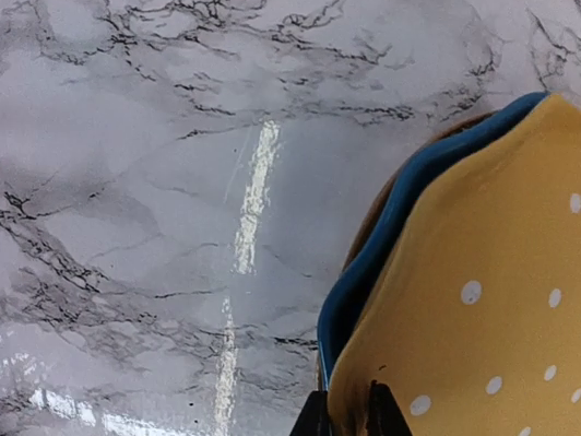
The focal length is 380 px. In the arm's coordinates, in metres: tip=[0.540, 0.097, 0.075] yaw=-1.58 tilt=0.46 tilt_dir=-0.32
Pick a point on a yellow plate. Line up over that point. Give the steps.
Yellow plate: pixel (522, 327)
Going straight down, the gripper lands at: (344, 405)
Error right in the picture ~ 0.064 m
Error up in the picture ~ 0.013 m
Picture right, in the arm's axes = (cos(yaw), sin(yaw)) = (cos(-1.58), sin(-1.58)) = (-0.009, -1.000)
Picture up, in the arm's axes = (-sin(yaw), cos(yaw)) = (1.000, -0.009)
Move = error right * picture right + error up * picture up = 0.064 * (-0.009, -1.000) + 0.013 * (1.000, -0.009) = (0.012, -0.064) m
Goal = tip + move = (0.540, 0.097) + (0.012, -0.064) = (0.552, 0.033) m
Distance to move = sqrt(0.012**2 + (-0.064)**2) = 0.065 m
Lined up before moving (within 0.02 m)? 0.065 >= 0.02, so no
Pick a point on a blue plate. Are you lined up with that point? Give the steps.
Blue plate: pixel (343, 305)
Going straight down, the gripper lands at: (344, 405)
Error right in the picture ~ 0.002 m
Error up in the picture ~ 0.027 m
Picture right, in the arm's axes = (cos(yaw), sin(yaw)) = (cos(-1.58), sin(-1.58)) = (-0.009, -1.000)
Picture up, in the arm's axes = (-sin(yaw), cos(yaw)) = (1.000, -0.009)
Move = error right * picture right + error up * picture up = 0.002 * (-0.009, -1.000) + 0.027 * (1.000, -0.009) = (0.027, -0.002) m
Goal = tip + move = (0.540, 0.097) + (0.027, -0.002) = (0.567, 0.095) m
Distance to move = sqrt(0.027**2 + (-0.002)**2) = 0.027 m
Lined up (within 0.02 m)? 0.027 >= 0.02, so no
